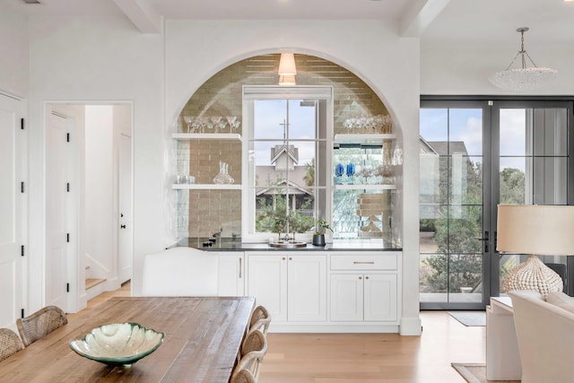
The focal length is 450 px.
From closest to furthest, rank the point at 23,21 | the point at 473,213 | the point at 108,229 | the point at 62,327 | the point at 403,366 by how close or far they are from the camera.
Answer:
1. the point at 62,327
2. the point at 403,366
3. the point at 23,21
4. the point at 473,213
5. the point at 108,229

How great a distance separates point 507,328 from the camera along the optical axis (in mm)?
3115

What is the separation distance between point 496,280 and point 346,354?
2.31 m

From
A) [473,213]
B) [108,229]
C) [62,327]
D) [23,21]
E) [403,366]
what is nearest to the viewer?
[62,327]

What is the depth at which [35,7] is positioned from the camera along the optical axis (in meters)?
4.00

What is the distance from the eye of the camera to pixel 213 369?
64.9 inches

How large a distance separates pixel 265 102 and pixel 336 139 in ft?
3.01

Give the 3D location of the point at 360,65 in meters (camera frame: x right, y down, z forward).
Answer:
(0.70, -1.19, 4.32)

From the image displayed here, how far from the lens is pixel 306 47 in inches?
169

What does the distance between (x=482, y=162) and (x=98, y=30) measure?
13.9 ft

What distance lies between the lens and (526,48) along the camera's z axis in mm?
4984

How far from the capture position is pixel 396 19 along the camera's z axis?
427 cm

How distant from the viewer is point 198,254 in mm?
3104

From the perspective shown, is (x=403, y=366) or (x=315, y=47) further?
(x=315, y=47)

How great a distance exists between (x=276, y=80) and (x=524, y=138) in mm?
2861

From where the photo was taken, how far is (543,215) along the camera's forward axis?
8.91ft

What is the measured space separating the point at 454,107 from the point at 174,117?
3055mm

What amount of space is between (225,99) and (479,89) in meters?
2.81

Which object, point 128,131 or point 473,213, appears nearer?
point 473,213

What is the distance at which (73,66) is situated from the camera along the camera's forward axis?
13.9 feet

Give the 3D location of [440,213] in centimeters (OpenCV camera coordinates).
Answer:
(172, 25, 509)

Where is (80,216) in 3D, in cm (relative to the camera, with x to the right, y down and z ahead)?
(-227, 28, 499)

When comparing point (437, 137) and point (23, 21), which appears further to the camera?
point (437, 137)
